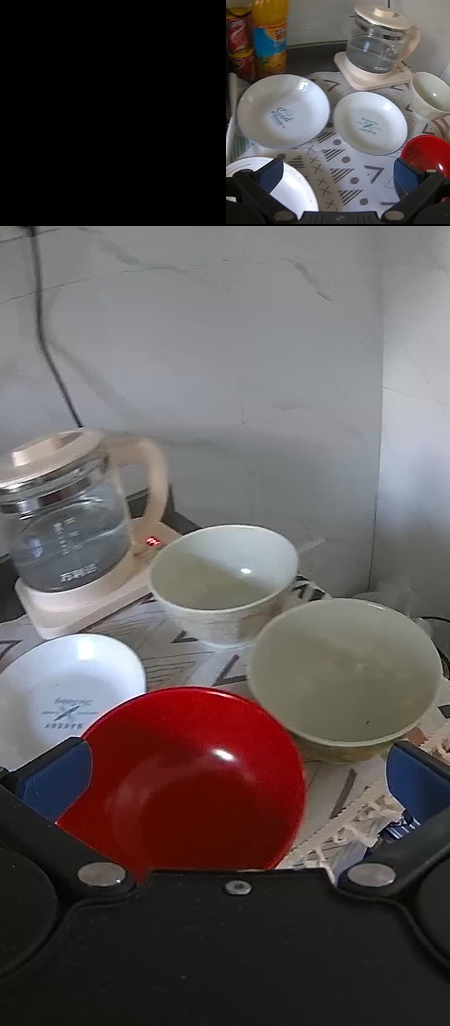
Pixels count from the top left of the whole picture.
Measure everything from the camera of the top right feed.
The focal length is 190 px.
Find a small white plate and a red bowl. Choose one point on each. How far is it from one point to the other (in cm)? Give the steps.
Small white plate: pixel (370, 122), depth: about 43.3 cm
Red bowl: pixel (432, 157), depth: about 35.8 cm
Difference in the image plane: about 14.4 cm
Depth difference = 43.3 - 35.8 = 7.5 cm
Straight-line distance = sqrt(difference in the image plane^2 + depth difference^2) = sqrt(14.4^2 + 7.5^2) = 16.2 cm
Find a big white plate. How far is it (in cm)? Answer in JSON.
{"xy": [282, 111], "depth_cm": 40.8}
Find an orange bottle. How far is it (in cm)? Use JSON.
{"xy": [269, 22], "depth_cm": 33.4}
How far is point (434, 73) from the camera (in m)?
1.01
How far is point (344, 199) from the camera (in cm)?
31.7
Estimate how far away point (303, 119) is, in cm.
40.7
